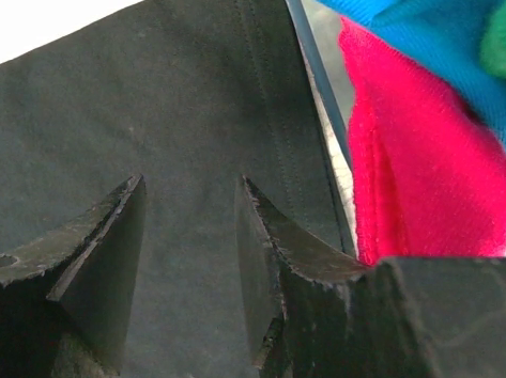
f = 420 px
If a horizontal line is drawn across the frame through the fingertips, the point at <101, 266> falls below it.
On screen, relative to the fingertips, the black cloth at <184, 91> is higher.
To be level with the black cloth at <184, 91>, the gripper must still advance 5 cm.
